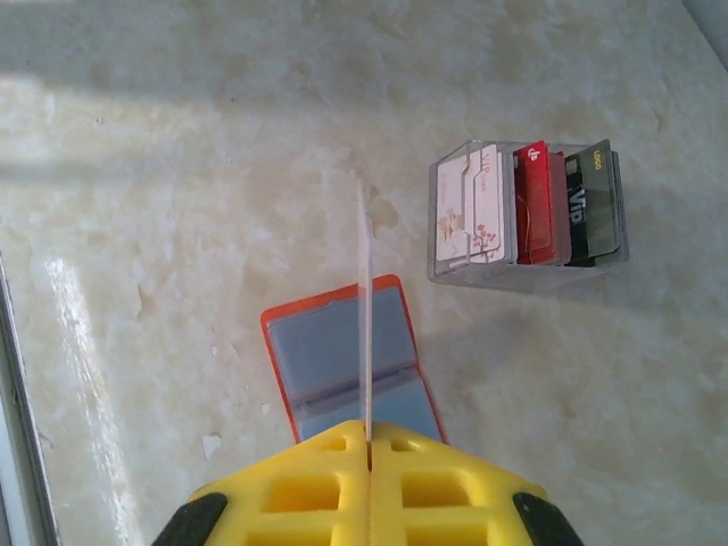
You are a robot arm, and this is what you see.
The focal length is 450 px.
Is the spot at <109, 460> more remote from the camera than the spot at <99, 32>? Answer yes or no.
No.
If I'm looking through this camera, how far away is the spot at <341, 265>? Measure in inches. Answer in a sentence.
I'd say 13.9 inches.
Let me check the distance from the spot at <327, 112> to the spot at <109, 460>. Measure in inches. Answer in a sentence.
It's about 12.3 inches.
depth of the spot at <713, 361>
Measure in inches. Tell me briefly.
About 14.9 inches from the camera.
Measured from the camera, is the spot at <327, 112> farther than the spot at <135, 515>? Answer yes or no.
Yes.
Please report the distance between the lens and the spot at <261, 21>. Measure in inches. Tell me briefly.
Estimated at 15.9 inches.
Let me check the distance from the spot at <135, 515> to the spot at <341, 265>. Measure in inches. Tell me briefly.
Straight line: 8.6 inches.
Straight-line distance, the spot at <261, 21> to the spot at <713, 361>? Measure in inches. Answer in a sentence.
It's about 19.7 inches.
